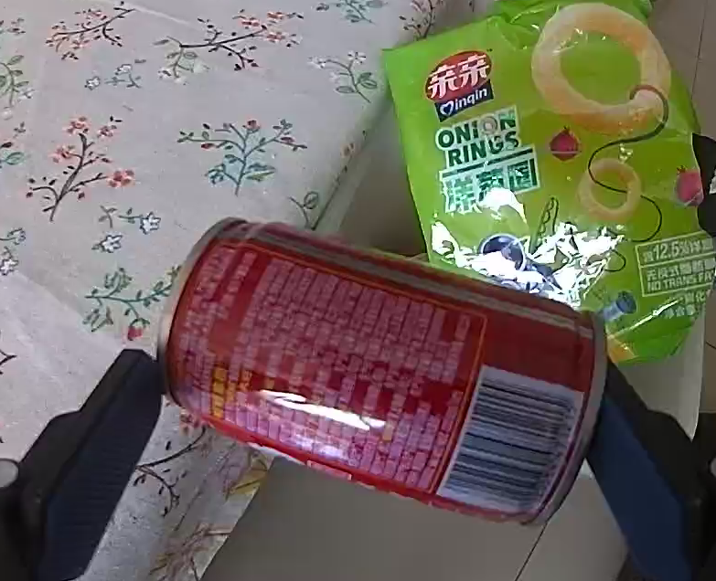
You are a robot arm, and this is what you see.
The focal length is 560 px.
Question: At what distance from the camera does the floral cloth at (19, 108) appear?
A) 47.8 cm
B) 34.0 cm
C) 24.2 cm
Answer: C) 24.2 cm

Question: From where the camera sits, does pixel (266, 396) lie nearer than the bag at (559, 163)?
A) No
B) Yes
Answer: B) Yes

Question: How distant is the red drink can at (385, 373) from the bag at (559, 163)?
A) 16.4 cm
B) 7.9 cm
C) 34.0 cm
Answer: A) 16.4 cm

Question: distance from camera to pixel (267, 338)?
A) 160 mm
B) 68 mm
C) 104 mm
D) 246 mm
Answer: C) 104 mm

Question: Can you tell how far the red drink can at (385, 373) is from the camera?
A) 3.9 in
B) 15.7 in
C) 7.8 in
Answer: A) 3.9 in

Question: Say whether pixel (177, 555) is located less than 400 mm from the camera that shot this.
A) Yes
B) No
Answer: A) Yes

